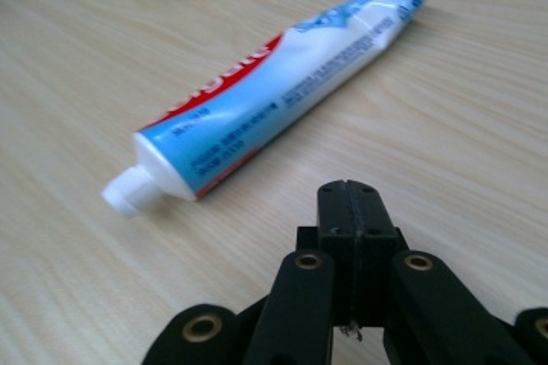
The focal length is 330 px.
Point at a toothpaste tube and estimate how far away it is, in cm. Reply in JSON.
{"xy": [270, 99], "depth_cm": 15.0}
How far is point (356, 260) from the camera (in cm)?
7.6
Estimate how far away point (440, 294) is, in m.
0.059
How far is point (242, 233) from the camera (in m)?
0.147
